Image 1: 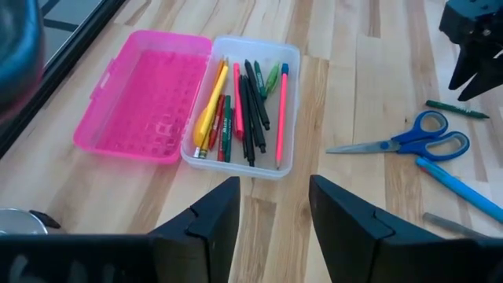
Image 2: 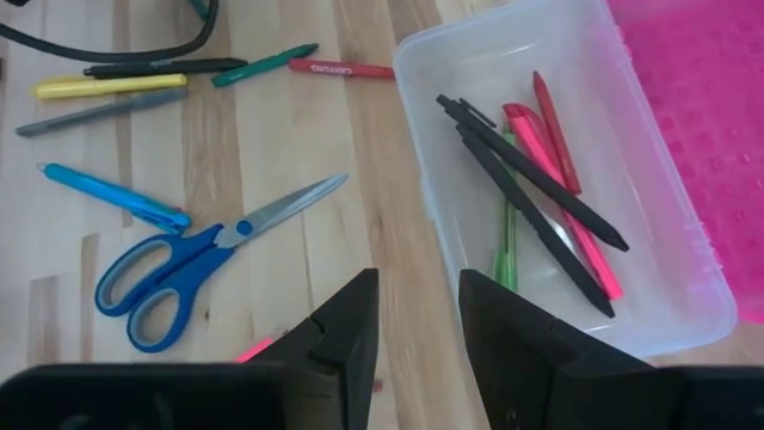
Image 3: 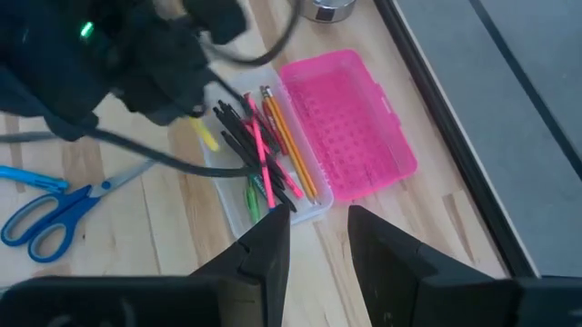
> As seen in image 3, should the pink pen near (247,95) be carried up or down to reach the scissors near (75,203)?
down
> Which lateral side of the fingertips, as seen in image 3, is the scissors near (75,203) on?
left
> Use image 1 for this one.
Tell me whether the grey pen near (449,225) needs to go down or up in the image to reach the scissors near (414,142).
up
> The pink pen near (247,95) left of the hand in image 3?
yes
